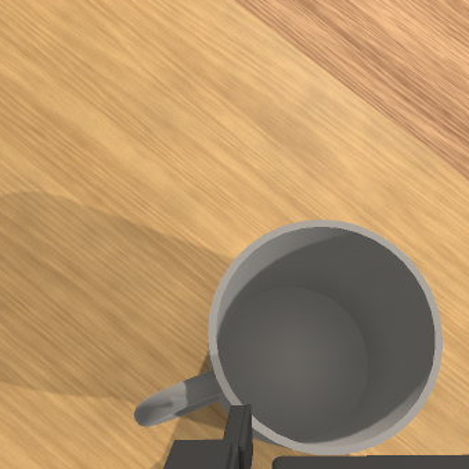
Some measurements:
to reach the spot at (374, 237) do the jaws go right? (Y/N) -> Y
How would the gripper need to translate, in its own coordinates, for its tips to touch the spot at (192, 123)? (Unit: cm) -> left by 8.3 centimetres / up by 9.0 centimetres / forward by 19.6 centimetres
In which direction and by how much should the end effector translate sideways to align with the mug? (Unit: cm) -> left by 0.9 centimetres
where's the spot at (127, 172) from the tool tip, lateral vertical and depth
(Unit: cm) -> left by 11.8 centimetres / up by 6.3 centimetres / forward by 17.4 centimetres
How far does the TCP still need to travel forward to reach the level of the mug? (Unit: cm) -> 13.6 centimetres
I need the approach-axis distance from the fingertips to the spot at (374, 237). (Unit: cm) -> 6.9 centimetres
